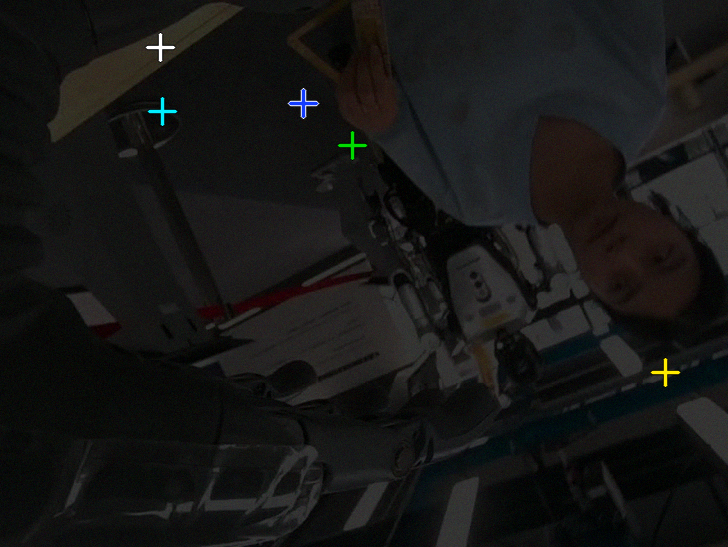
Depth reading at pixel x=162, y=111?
2.02 m
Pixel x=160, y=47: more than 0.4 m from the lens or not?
Yes
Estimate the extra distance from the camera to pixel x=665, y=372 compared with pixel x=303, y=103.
0.90 m
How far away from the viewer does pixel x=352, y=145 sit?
3.30 m
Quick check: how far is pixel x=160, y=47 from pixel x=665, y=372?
3.85 m
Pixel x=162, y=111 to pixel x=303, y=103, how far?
0.75 m
